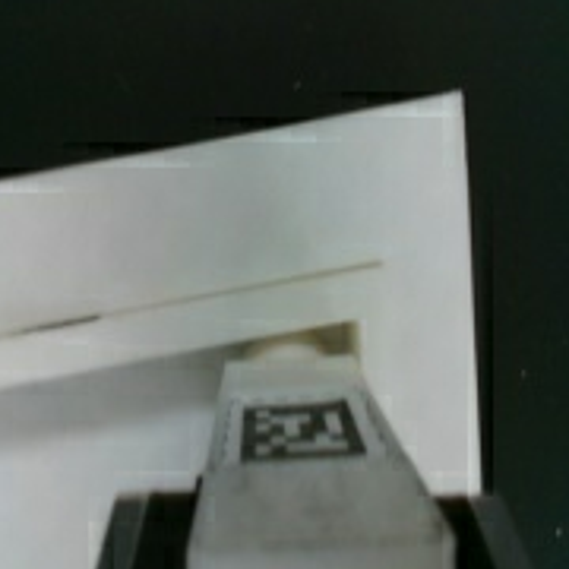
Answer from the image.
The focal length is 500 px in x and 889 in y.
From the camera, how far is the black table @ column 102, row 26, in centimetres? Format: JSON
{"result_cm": 14}
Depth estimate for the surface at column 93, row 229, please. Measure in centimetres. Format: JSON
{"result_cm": 12}
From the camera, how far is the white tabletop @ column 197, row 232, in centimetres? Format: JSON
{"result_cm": 12}
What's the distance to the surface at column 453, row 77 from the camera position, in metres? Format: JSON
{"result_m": 0.15}
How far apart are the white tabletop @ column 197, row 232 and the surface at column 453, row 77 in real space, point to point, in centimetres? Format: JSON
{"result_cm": 8}
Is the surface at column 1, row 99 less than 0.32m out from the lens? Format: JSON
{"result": true}
